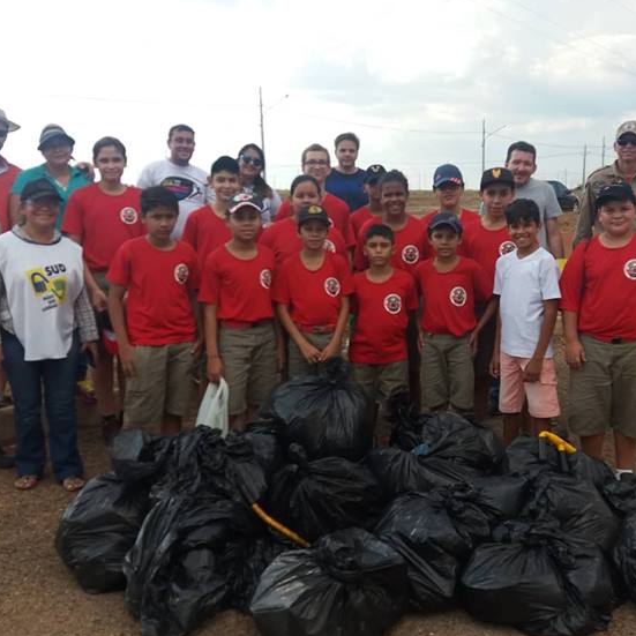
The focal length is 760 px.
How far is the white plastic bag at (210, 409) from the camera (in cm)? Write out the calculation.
Endpoints: (222, 377), (222, 433)
Actual span ≈ 31.5 cm
Span in the image = 433 − 377 = 56 px
Depth = focal length × actual span ÷ span in the image = 760 × 31.5 ÷ 56 = 427.5 cm
